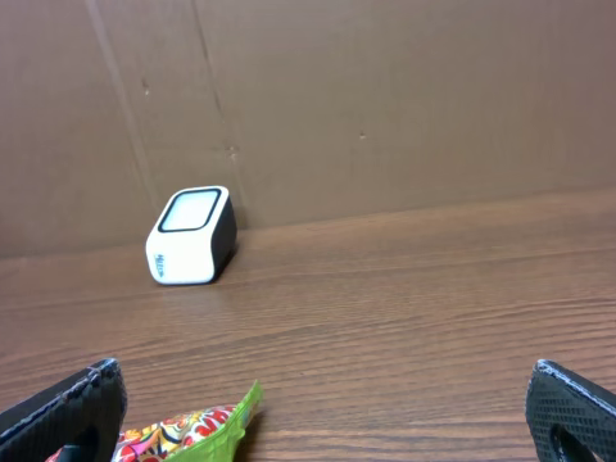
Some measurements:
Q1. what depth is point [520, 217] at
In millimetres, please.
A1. Around 535 mm

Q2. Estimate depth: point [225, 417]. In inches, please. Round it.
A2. Around 11 in

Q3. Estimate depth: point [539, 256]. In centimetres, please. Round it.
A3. Around 45 cm

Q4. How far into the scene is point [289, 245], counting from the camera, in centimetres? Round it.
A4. Around 58 cm

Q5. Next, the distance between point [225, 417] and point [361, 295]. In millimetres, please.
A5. Around 207 mm

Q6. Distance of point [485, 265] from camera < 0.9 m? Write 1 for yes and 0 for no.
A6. 1

